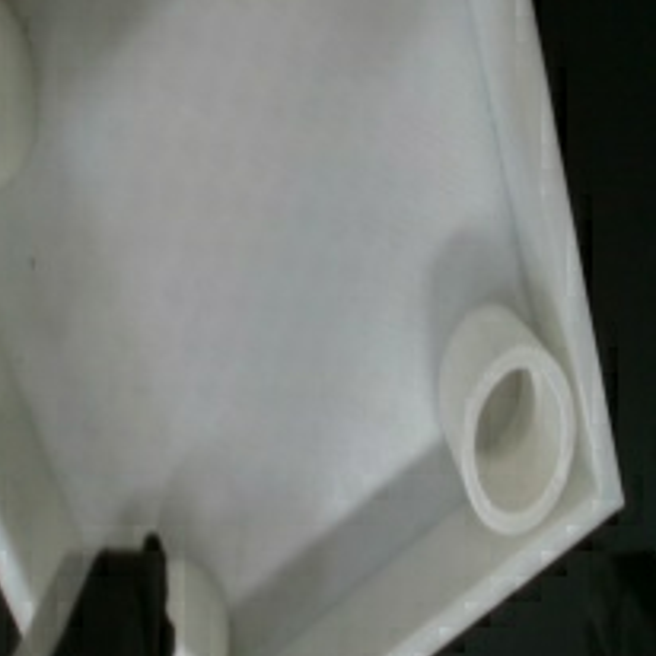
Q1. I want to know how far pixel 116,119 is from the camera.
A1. 14.8 cm.

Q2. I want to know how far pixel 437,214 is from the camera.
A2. 15.8 cm.

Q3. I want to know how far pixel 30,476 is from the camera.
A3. 15.2 cm.

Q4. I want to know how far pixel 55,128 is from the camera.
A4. 14.7 cm.

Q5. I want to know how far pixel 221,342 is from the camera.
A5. 16.0 cm.

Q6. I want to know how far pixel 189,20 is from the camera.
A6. 14.5 cm.

